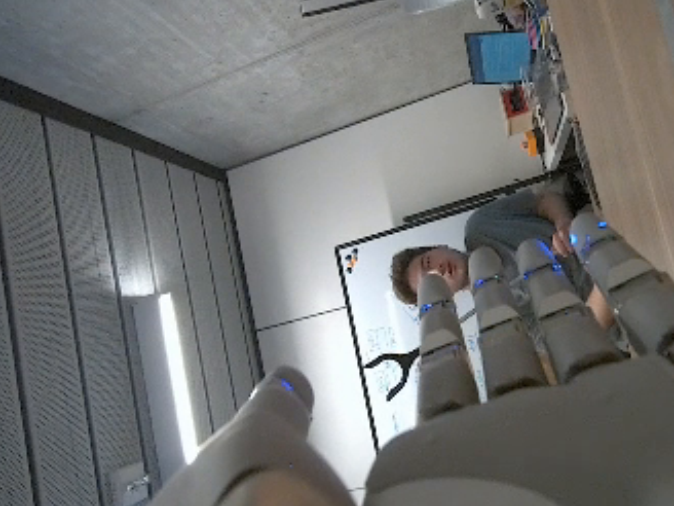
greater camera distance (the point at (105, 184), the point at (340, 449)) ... the point at (340, 449)
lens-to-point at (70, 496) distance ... 5.0 ft
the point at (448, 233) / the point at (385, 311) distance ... 1.5 ft
